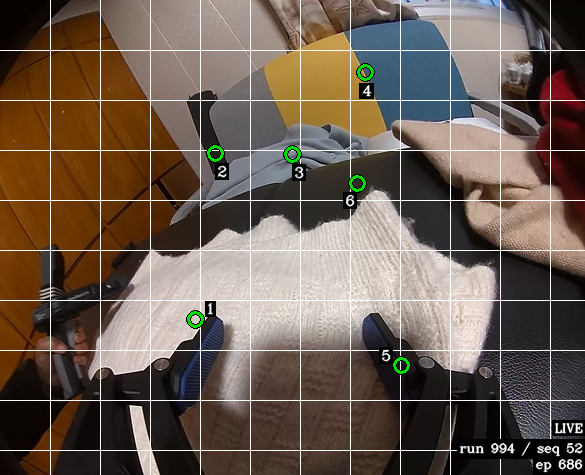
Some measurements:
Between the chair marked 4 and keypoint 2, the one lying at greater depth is keypoint 2.
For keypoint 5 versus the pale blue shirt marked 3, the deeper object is the pale blue shirt marked 3.
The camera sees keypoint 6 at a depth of 28.7 cm.
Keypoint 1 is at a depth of 15.2 cm.
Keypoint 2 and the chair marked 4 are 84.6 cm apart.
